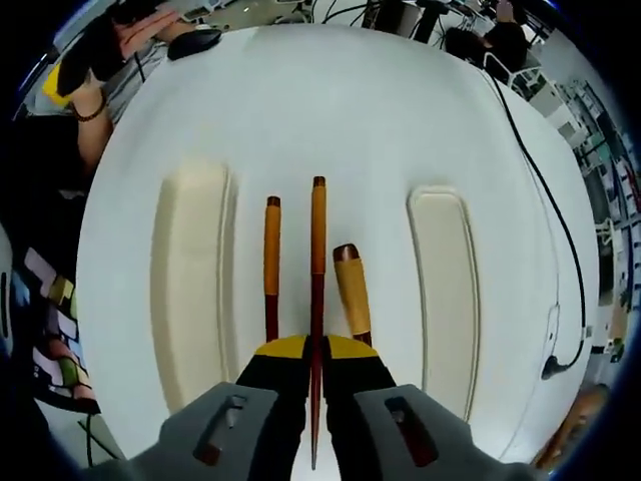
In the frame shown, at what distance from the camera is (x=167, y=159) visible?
139mm

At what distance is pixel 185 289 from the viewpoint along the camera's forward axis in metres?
0.119

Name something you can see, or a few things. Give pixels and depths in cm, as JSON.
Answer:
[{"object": "white table", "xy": [351, 110], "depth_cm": 15.6}]

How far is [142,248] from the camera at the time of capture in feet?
0.403

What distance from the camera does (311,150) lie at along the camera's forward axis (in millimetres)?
145

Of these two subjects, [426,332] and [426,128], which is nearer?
[426,332]

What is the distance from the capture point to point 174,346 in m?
0.110

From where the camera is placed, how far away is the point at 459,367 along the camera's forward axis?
0.116 metres

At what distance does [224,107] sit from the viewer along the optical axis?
5.98 inches

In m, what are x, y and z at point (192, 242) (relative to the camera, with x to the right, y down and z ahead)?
(-0.085, 0.001, 0.125)

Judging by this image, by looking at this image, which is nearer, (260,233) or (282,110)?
(260,233)

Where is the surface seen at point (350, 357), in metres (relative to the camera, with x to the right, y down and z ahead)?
(0.014, 0.050, 0.080)

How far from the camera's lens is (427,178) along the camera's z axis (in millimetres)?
146

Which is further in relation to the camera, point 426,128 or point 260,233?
point 426,128

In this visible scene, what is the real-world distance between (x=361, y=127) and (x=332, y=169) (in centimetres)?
5.0

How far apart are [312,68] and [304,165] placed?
132 millimetres

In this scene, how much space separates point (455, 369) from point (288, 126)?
0.763ft

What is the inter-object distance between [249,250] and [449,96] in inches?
10.91
